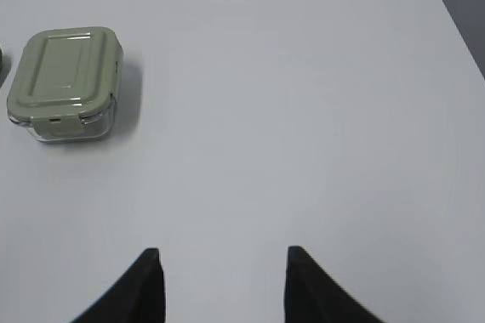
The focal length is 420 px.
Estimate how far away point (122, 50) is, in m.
0.470
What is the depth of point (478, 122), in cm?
44.9
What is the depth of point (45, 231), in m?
0.389
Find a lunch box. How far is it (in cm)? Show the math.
Location: (65, 81)
Edge pixels: (14, 76), (118, 90)
Span in pixels = sqrt((118 - 14)**2 + (90 - 76)**2) = 105 px
True span ~ 10.3 cm
Depth = focal length * true span / span in pixels = 420 * 10.3 / 105 = 41.2 cm
